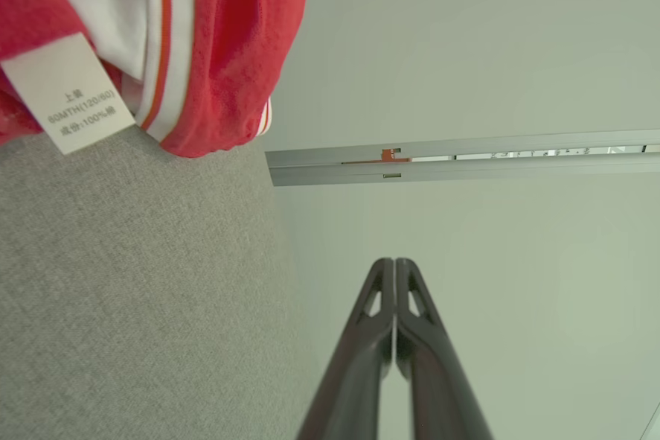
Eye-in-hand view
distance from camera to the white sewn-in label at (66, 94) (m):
0.115
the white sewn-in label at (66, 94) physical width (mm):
27
